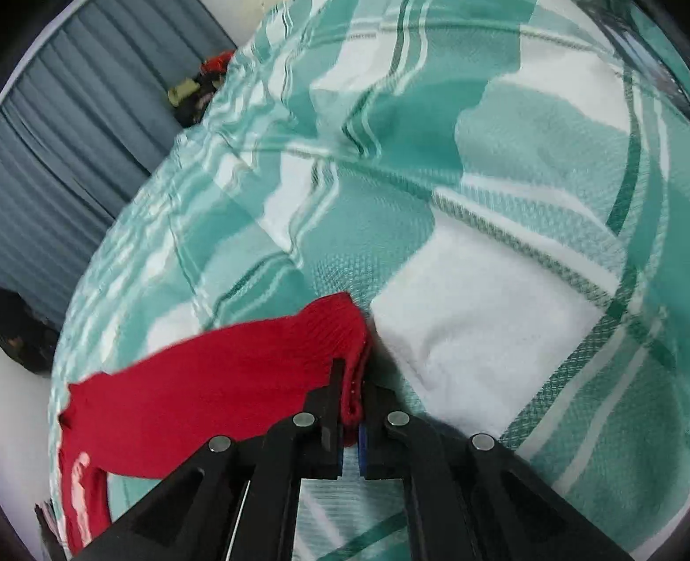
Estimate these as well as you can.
Between the spot at pixel (480,164) and the spot at pixel (416,523), the one closer to the camera is the spot at pixel (416,523).
The spot at pixel (431,289) lies at roughly 99 mm from the camera.
The spot at pixel (454,367) lies at roughly 83 mm from the camera.
